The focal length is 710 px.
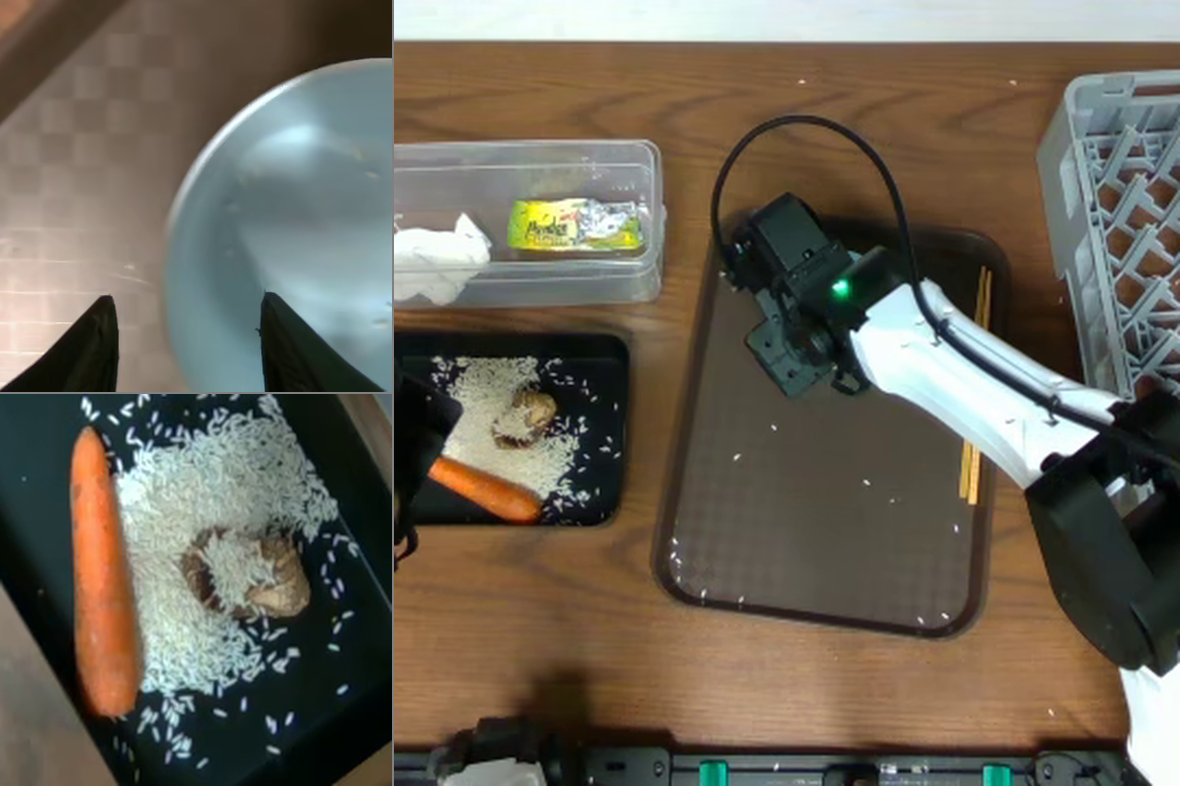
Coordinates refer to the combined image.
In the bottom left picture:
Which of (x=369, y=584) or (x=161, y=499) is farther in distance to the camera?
(x=369, y=584)

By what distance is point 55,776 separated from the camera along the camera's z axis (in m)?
0.346

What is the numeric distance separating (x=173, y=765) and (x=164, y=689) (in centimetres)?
3.8

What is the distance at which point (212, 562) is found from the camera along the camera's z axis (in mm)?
348

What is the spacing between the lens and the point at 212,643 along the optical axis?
365 mm

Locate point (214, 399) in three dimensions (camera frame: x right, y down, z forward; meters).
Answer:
(0.009, -0.101, 0.368)

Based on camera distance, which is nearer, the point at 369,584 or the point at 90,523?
the point at 90,523

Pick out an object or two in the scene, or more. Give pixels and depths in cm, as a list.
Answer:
- carrot (103,573): 33.0 cm

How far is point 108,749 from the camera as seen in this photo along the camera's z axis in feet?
1.152

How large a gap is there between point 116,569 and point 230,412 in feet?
0.350

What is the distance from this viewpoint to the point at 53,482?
0.343 metres

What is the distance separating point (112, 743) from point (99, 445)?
0.146 metres

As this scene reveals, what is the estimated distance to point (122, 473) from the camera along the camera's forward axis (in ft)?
1.153

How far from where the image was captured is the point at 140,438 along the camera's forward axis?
35.5 centimetres

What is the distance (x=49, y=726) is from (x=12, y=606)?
0.198ft

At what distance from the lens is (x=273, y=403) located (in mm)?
378

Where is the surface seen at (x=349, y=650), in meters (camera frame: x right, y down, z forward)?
(0.081, 0.031, 0.391)
